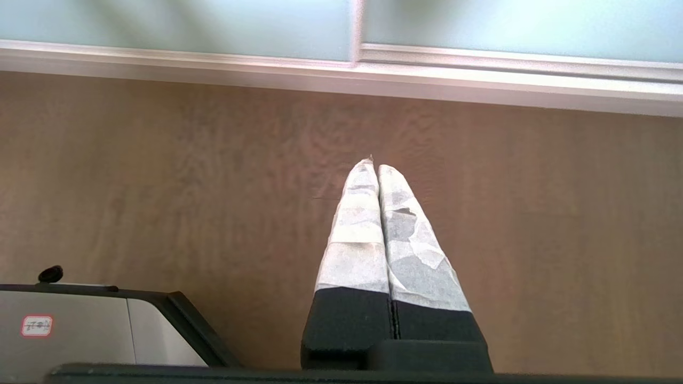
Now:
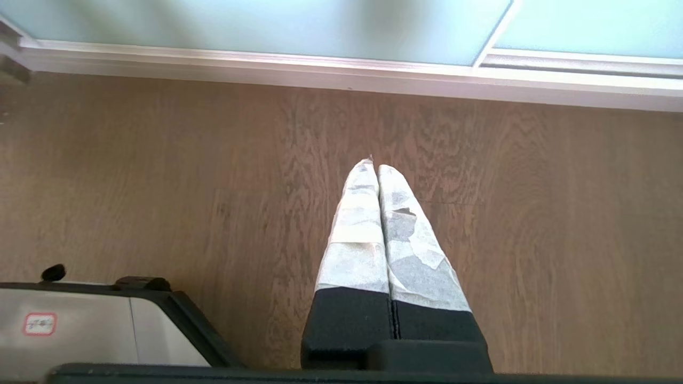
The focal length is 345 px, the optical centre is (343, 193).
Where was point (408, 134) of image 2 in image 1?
[304, 129]
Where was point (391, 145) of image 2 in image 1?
[286, 140]
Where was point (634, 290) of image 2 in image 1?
[522, 288]
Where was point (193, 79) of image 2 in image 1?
[94, 73]
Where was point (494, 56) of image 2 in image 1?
[383, 52]
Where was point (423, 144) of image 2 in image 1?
[319, 140]
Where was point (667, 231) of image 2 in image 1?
[558, 229]
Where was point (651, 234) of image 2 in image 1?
[542, 232]
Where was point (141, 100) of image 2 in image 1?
[40, 93]
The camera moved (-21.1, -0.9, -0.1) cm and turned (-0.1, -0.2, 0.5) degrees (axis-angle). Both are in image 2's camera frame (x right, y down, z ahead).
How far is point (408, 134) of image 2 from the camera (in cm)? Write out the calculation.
In image 1: (304, 129)
Lens distortion: small
With the camera's turn undone = (304, 129) rotated by (0.1, 0.2, -0.5) degrees = (305, 129)
Shift in x = 305 − 408 = -103 px
Pixels from centre = 305 − 343 = -38 px
Depth = (focal length × move right − pixels from centre × move ahead) / shift = (345 × (-21.1) − (-38) × (-0.1)) / (-103) = (-7279.5 − 3.8) / (-103) = -7283.3 / (-103) = 70.7 cm
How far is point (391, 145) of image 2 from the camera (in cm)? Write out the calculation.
In image 1: (286, 140)
Lens distortion: small
With the camera's turn undone = (286, 140) rotated by (0.1, 0.2, -0.5) degrees = (287, 140)
Shift in x = 287 − 391 = -104 px
Pixels from centre = 287 − 343 = -56 px
Depth = (focal length × move right − pixels from centre × move ahead) / shift = (345 × (-21.1) − (-56) × (-0.1)) / (-104) = (-7279.5 − 5.6) / (-104) = -7285.1 / (-104) = 70.0 cm
